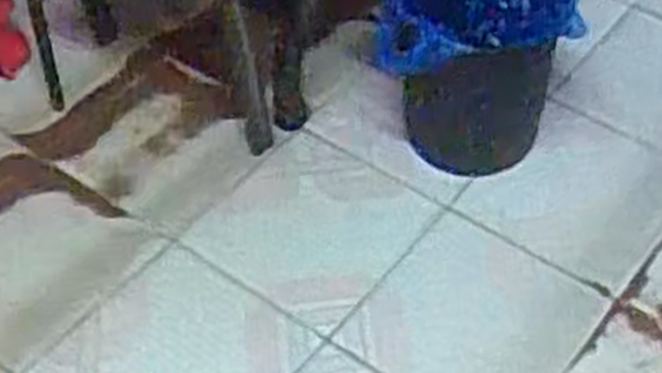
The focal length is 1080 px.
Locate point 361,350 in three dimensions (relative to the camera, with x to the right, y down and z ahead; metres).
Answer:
(0.042, 0.224, 1.483)

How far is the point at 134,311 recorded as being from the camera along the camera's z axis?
154.7 cm

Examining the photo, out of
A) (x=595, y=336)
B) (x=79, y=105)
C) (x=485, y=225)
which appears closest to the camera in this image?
(x=595, y=336)

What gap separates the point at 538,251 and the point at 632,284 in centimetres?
14.7

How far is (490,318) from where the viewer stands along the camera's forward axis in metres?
1.494

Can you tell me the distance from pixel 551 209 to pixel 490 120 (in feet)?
0.541

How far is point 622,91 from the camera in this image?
175.8cm

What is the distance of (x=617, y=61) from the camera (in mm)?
1811

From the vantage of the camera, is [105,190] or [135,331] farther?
[105,190]

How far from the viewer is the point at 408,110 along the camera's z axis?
1662 mm

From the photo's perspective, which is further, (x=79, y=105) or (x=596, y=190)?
(x=79, y=105)

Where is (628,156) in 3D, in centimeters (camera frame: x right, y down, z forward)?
(46.9, -4.8, 168.0)

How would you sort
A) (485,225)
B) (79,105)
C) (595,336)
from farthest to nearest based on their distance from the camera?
(79,105), (485,225), (595,336)

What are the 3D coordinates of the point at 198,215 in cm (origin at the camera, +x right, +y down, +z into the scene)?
(-19.9, 4.4, 166.4)

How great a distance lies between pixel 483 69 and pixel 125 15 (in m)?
0.600

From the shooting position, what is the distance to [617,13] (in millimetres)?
1895

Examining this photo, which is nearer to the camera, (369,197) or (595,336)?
(595,336)

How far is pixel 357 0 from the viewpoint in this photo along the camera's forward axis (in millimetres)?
1767

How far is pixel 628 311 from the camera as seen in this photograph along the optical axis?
4.884ft

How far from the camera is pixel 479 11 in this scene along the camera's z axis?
1602 mm

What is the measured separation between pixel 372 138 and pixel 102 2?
20.18 inches

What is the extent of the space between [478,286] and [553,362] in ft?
0.550

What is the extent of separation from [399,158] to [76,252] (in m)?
0.501
